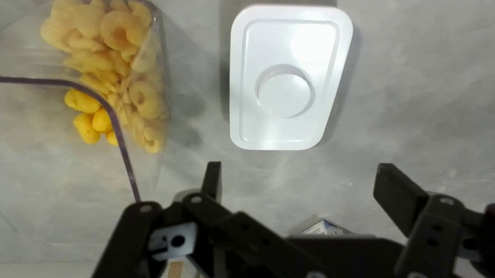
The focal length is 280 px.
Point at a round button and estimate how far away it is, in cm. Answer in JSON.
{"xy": [284, 90], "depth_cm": 26.9}
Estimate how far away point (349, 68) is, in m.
0.298
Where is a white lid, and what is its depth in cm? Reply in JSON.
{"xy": [291, 39], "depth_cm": 24.5}
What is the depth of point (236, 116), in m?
0.296
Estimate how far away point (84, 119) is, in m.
0.269
